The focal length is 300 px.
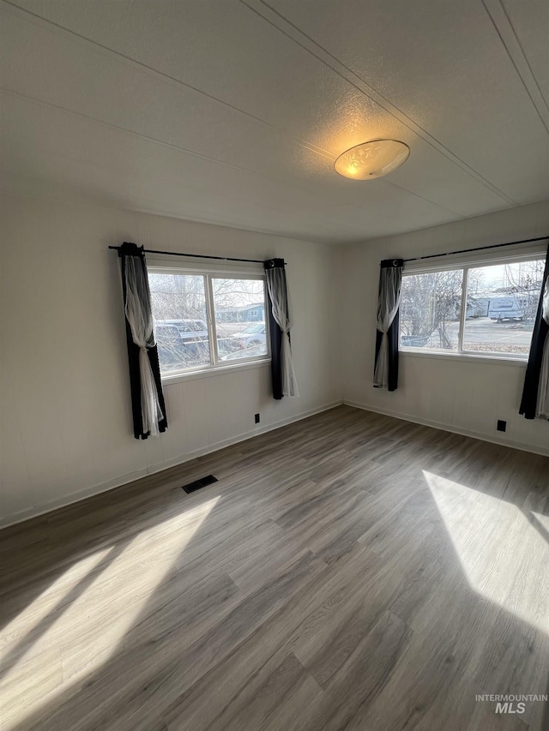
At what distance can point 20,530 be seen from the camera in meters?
2.29

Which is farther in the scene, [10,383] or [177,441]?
[177,441]

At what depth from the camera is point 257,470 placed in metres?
3.01

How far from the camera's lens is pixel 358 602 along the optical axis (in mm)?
1625

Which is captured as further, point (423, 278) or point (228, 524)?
point (423, 278)

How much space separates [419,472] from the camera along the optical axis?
2840mm

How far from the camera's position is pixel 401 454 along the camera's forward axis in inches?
126

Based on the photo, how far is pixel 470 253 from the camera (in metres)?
3.29

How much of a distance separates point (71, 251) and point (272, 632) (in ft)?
9.60

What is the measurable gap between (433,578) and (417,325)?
295cm

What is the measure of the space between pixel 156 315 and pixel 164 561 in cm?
208

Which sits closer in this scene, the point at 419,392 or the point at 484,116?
the point at 484,116

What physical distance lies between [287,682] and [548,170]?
3.44m

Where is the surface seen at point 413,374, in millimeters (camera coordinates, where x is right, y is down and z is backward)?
(1853, 114, -3988)

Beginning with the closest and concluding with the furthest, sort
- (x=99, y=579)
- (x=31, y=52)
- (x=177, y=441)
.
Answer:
(x=31, y=52) < (x=99, y=579) < (x=177, y=441)

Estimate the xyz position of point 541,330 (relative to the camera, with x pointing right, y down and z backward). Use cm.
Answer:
(253, -33, -284)

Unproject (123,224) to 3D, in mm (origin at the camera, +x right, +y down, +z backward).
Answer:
(-1332, -1245, -2639)

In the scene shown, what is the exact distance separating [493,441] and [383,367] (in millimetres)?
1483

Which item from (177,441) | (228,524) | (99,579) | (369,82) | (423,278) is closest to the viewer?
(369,82)

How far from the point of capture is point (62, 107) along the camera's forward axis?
4.33ft

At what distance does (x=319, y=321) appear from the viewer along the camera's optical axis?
4457mm

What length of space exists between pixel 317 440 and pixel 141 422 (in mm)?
1990

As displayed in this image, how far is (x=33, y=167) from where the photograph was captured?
184 centimetres
